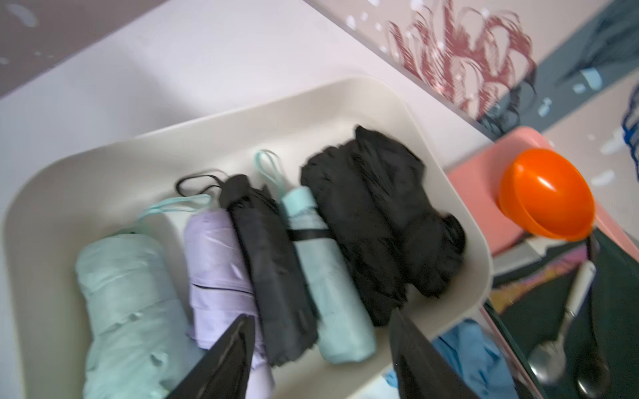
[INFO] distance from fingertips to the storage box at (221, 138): 21.3 cm
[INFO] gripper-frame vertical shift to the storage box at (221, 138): 3.3 cm up
